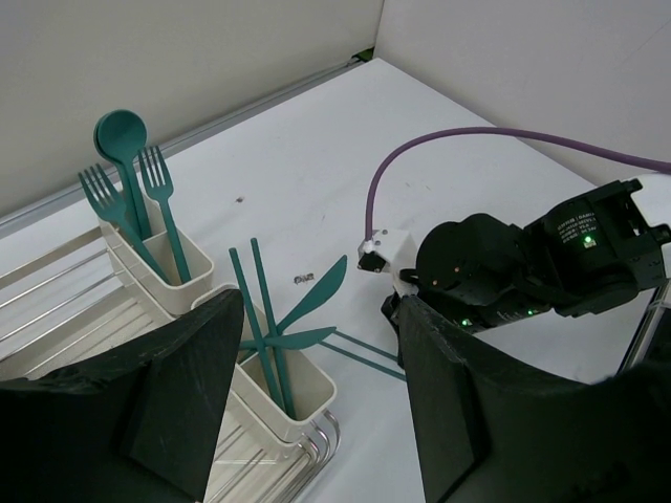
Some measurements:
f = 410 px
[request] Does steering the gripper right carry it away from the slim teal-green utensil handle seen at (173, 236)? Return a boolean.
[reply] true
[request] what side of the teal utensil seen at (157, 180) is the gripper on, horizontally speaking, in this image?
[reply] right
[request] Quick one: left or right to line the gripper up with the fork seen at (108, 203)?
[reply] left
